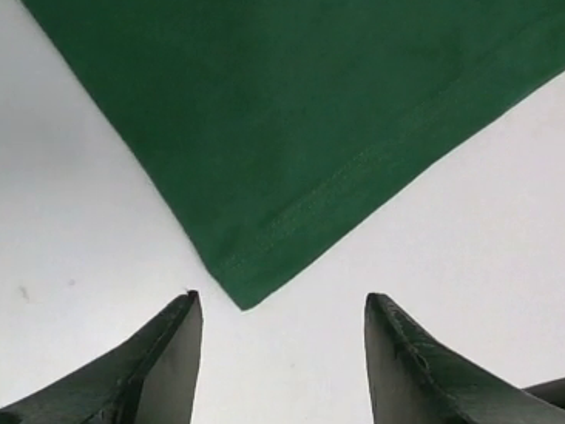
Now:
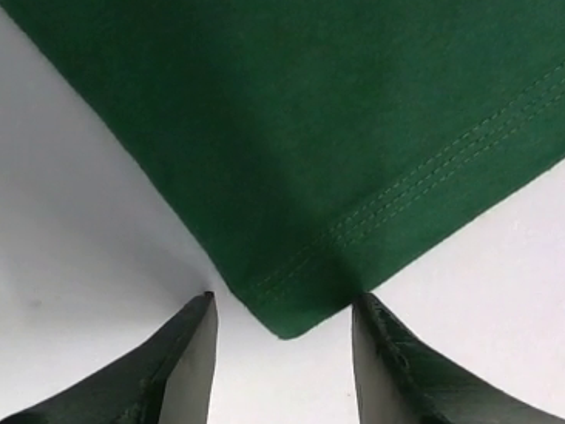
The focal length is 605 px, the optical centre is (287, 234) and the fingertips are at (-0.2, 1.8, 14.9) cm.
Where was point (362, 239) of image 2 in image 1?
[295, 230]
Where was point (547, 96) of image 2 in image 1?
[402, 133]
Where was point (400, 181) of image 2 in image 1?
[316, 189]
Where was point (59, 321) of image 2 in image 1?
[89, 296]
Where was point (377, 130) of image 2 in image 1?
[300, 154]
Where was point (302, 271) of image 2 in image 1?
[257, 253]
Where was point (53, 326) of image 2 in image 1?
[85, 301]
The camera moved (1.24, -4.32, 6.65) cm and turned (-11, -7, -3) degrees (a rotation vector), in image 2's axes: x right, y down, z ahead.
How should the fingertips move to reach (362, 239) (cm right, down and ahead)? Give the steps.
Same point in image 1: (295, 230)
Lens distortion: small
Without the rotation = (295, 230) rotated by (11, 7, 3) degrees = (374, 114)
Parallax in y = 114 - 239 = -125 px
Pixels from centre = 114 - 234 = -120 px
Depth = (focal length * move down - pixels from centre * move ahead) / parallax = (605 * (-4.32) - (-120) * 6.65) / (-125) = (-2613.6 - (-798)) / (-125) = -1815.6 / (-125) = 14.5 cm
Right of the camera = (x - centre x) * depth / focal length = (362 - 287) * 14.5 / 605 = 1.8 cm
Down from the camera = (y - centre y) * depth / focal length = (239 - 234) * 14.5 / 605 = 0.1 cm
From the fingertips = (right, down, depth) - fingertips = (1.8, 0.1, 14.5) - (-0.2, 1.8, 14.9) = (2.0, -1.7, -0.4) cm
Between the fingers? maybe
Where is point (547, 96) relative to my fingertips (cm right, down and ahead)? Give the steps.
Same point in image 1: (402, 133)
Lens distortion: small
Without the rotation = (402, 133) rotated by (11, 7, 3) degrees = (498, 11)
Parallax in y = 11 - 96 = -85 px
Pixels from centre = 11 - 234 = -223 px
Depth = (focal length * move down - pixels from centre * move ahead) / parallax = (605 * (-4.32) - (-223) * 6.65) / (-85) = (-2613.6 - (-1482.95)) / (-85) = -1130.65 / (-85) = 13.3 cm
Right of the camera = (x - centre x) * depth / focal length = (547 - 287) * 13.3 / 605 = 5.7 cm
Down from the camera = (y - centre y) * depth / focal length = (96 - 234) * 13.3 / 605 = -3.0 cm
From the fingertips = (right, down, depth) - fingertips = (5.7, -3.0, 13.3) - (-0.2, 1.8, 14.9) = (5.9, -4.8, -1.6) cm
Between the fingers? no
